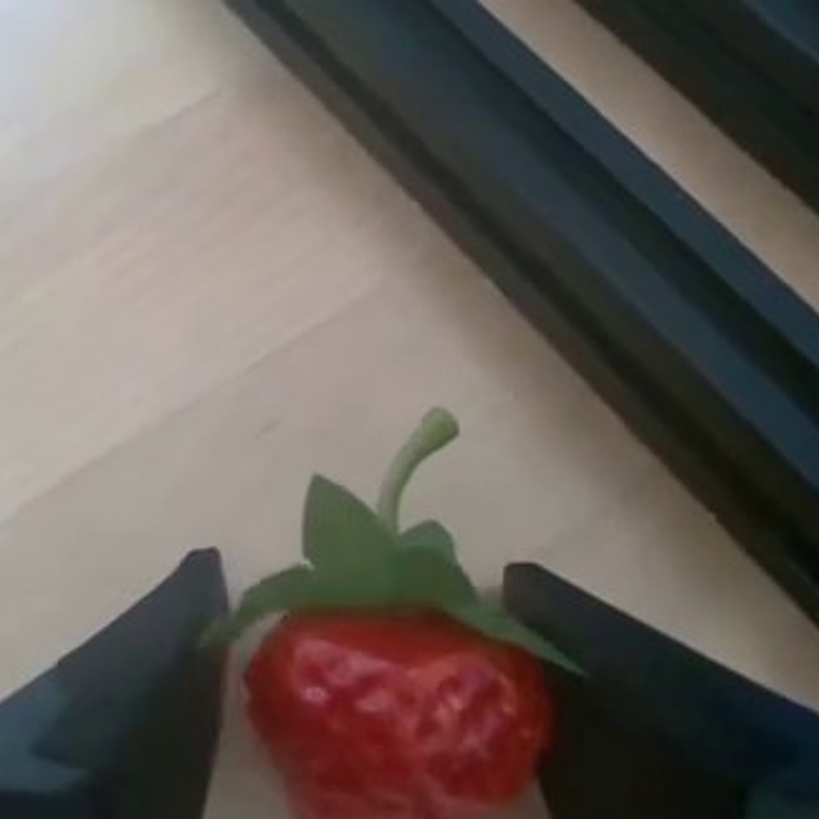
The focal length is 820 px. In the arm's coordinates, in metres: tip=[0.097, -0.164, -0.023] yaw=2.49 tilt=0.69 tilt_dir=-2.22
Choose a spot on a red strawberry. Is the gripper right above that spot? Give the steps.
Red strawberry: pixel (395, 721)
Going straight down, the gripper lands at: (383, 597)
Offset right in the image ≈ -0.001 m
Offset up in the image ≈ -0.017 m
Image right, in the arm's axes = (cos(yaw), sin(yaw)) = (cos(2.49), sin(2.49)) = (-0.795, 0.606)
Image up, in the arm's axes = (-sin(yaw), cos(yaw)) = (-0.606, -0.795)
Move = offset right × image right + offset up × image up = -0.001 × (-0.795, 0.606) + (-0.017) × (-0.606, -0.795) = (0.011, 0.013) m
Goal = tip + move = (0.097, -0.164) + (0.011, 0.013) = (0.108, -0.151) m
Length of the move = √(0.011² + 0.013²) = 0.017 m
Lined up (within 0.02 m)? 0.017 < 0.02, so yes
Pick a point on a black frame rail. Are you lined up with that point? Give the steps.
Black frame rail: pixel (681, 329)
Going straight down, the gripper lands at: (383, 597)
Offset right in the image ≈ 0.042 m
Offset up in the image ≈ 0.036 m
Image right, in the arm's axes = (cos(yaw), sin(yaw)) = (cos(2.49), sin(2.49)) = (-0.795, 0.606)
Image up, in the arm's axes = (-sin(yaw), cos(yaw)) = (-0.606, -0.795)
Move = offset right × image right + offset up × image up = 0.042 × (-0.795, 0.606) + 0.036 × (-0.606, -0.795) = (-0.055, -0.003) m
Goal = tip + move = (0.097, -0.164) + (-0.055, -0.003) = (0.042, -0.167) m
Length of the move = √((-0.055)² + (-0.003)²) = 0.055 m
Lined up (within 0.02 m)? 0.055 ≥ 0.02, so no
